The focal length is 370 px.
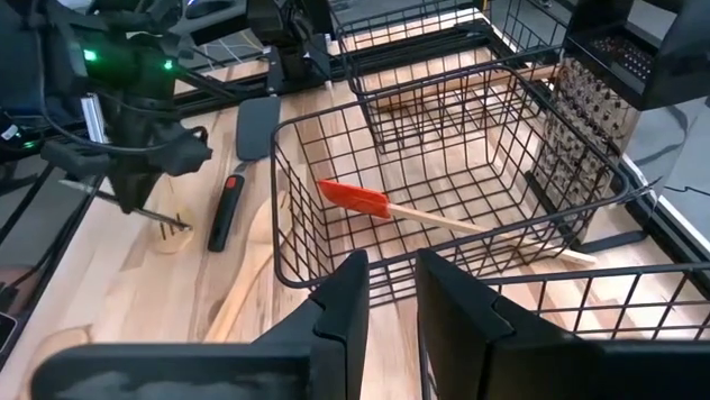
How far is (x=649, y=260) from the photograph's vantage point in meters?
0.347

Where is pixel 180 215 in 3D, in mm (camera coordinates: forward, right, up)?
(517, -247, -22)

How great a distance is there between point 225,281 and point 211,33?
0.754 m

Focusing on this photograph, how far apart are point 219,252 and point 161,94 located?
0.646 feet

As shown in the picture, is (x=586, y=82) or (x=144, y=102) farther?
(x=144, y=102)

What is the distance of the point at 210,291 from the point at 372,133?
0.979 feet

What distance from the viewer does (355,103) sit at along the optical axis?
42.1 centimetres

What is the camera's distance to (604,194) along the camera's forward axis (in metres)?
0.308

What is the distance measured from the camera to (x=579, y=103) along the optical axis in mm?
317

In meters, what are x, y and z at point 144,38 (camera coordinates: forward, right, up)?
(0.378, -0.218, 0.167)

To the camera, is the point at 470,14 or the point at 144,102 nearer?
the point at 144,102

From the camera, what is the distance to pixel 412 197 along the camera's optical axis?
46.3 cm

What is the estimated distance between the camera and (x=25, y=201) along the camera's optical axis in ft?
7.034

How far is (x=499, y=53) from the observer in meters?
0.640

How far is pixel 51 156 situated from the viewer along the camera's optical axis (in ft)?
1.130

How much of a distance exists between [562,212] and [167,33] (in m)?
0.431

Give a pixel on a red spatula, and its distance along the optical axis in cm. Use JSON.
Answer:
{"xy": [355, 199], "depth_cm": 41.5}

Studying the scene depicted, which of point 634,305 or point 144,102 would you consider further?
point 144,102
